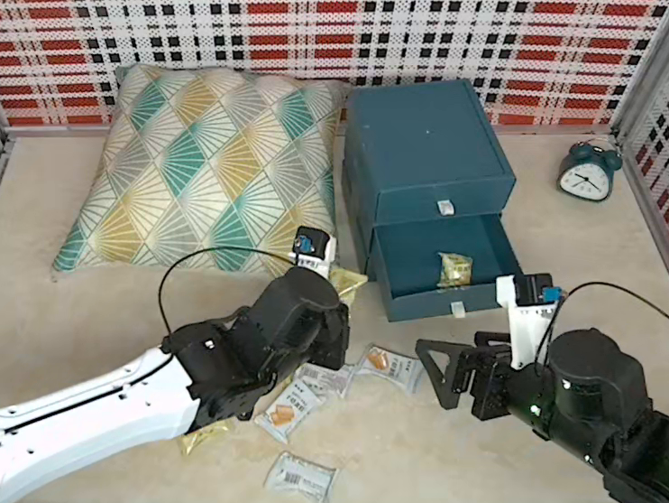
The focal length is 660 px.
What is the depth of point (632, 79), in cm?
119.8
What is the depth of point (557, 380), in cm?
55.6
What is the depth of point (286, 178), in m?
0.980
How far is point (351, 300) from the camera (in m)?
0.813
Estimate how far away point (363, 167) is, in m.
0.877
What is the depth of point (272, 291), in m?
0.591
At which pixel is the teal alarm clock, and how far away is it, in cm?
(587, 171), 109.9 cm
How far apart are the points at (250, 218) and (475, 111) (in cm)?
36.1
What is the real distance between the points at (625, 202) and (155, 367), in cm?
92.0
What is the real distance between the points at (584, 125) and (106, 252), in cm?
92.4
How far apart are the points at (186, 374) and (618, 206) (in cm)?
87.0
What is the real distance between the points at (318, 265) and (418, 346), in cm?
14.2
